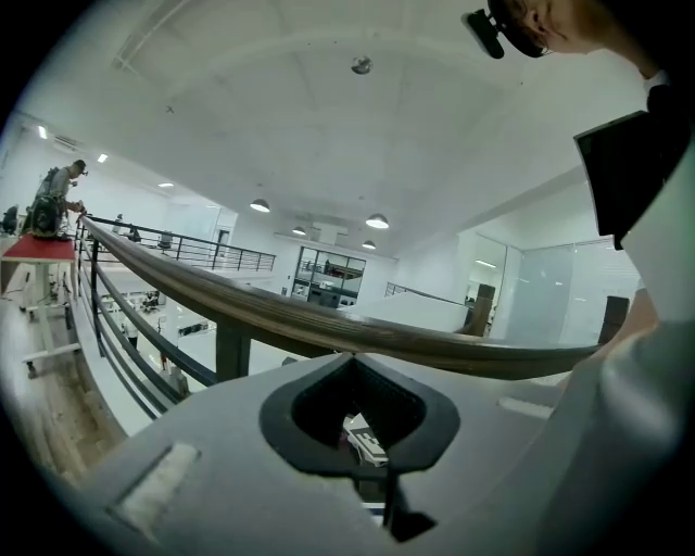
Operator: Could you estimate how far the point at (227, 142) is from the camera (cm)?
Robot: 270.3 cm
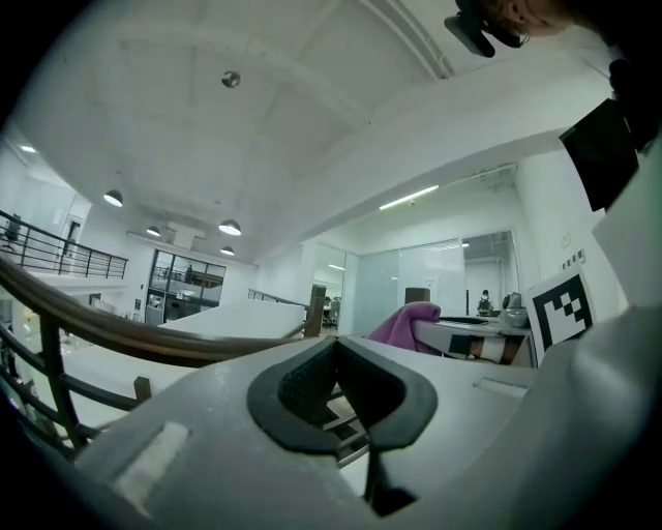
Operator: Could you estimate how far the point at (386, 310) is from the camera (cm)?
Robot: 307.1 cm
